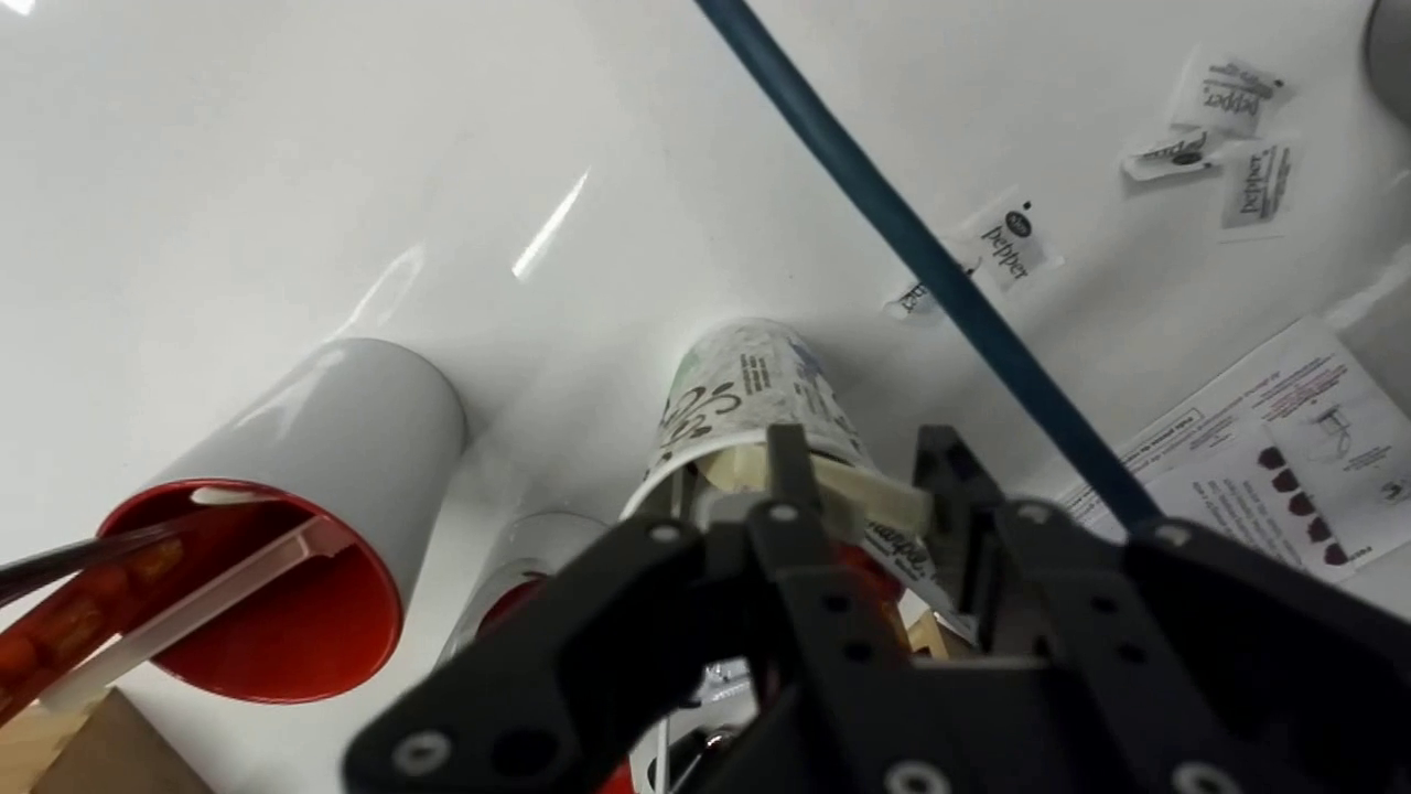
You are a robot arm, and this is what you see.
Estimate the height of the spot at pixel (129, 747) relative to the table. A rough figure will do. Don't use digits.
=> Two centimetres.
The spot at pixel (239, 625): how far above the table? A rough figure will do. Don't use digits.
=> Nine centimetres.
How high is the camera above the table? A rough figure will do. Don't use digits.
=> Thirty centimetres.
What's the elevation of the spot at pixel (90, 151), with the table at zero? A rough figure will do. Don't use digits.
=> Zero centimetres.
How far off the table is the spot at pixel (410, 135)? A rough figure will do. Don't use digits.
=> Zero centimetres.
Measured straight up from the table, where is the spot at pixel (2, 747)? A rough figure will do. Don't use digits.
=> Three centimetres.
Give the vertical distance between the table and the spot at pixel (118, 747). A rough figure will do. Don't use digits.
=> Two centimetres.
